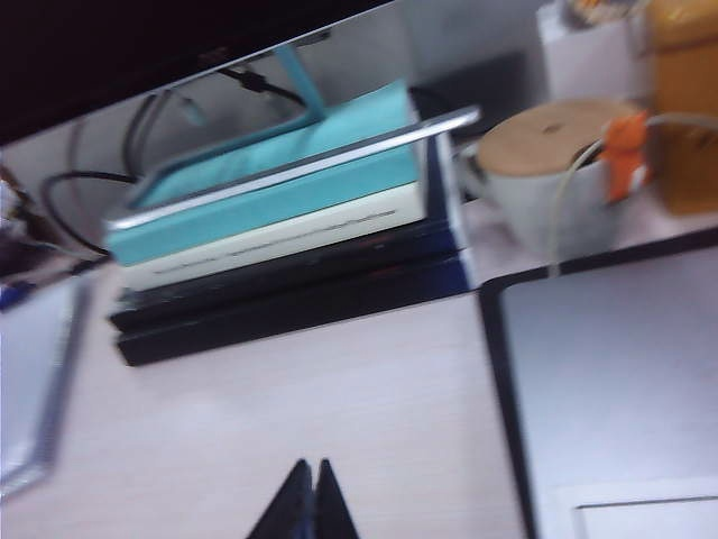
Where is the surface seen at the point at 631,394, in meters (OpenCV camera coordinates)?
(0.115, 0.055, 0.222)

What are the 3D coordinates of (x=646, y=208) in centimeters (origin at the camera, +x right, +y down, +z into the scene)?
(19.1, -4.1, 34.9)

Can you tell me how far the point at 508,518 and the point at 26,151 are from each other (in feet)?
2.15

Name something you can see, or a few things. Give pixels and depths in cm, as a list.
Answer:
- bag (33, 381): 45.9 cm
- lidded mug (550, 168): 30.0 cm

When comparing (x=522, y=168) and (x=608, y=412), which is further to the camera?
(x=522, y=168)

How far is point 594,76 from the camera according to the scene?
0.36 metres

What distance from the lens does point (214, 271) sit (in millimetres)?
400

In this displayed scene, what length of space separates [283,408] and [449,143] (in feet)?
0.89

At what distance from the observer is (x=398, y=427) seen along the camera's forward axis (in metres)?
0.28

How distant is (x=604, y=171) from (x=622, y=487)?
177 millimetres

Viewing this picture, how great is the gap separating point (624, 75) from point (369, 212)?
0.657 ft

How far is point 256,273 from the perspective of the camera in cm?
38.0

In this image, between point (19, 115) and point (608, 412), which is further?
point (19, 115)

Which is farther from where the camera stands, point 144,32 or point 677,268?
point 144,32

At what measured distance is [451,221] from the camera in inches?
13.61

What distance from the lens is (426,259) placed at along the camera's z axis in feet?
1.15

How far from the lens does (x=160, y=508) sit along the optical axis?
0.29m

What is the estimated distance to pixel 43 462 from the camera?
355 millimetres
